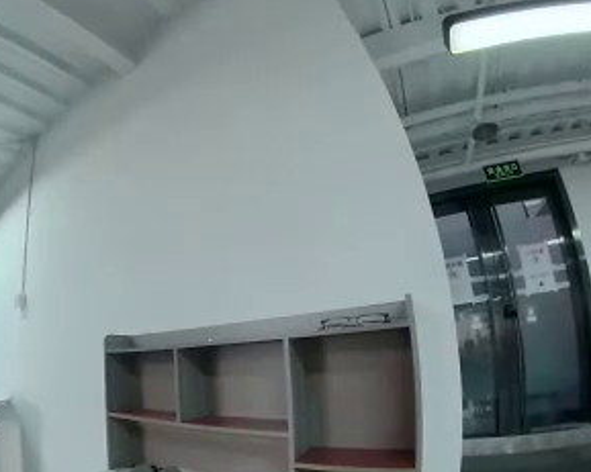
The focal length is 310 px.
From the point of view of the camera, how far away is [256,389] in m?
0.748

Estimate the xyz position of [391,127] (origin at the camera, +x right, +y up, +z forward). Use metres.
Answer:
(0.253, 0.277, 0.855)

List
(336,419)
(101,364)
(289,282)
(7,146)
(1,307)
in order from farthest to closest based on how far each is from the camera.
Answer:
1. (7,146)
2. (1,307)
3. (101,364)
4. (289,282)
5. (336,419)

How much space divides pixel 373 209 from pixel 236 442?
0.695 metres

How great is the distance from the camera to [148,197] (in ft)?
3.564

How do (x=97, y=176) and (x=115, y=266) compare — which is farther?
(x=97, y=176)

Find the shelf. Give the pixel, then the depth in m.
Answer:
(270,399), 0.727 m

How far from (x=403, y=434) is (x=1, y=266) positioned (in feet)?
8.052

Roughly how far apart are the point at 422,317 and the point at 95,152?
4.943ft

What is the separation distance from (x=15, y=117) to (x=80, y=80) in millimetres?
587

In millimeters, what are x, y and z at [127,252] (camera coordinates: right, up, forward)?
(-614, -39, 1048)

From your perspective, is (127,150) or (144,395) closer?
(144,395)

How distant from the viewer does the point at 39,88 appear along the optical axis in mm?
1472

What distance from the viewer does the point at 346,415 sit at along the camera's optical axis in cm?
66.8

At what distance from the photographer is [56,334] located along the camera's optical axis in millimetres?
1084

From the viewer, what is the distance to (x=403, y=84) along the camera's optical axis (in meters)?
2.253

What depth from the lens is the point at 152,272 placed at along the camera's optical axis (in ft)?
3.207

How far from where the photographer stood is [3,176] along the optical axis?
1.878m
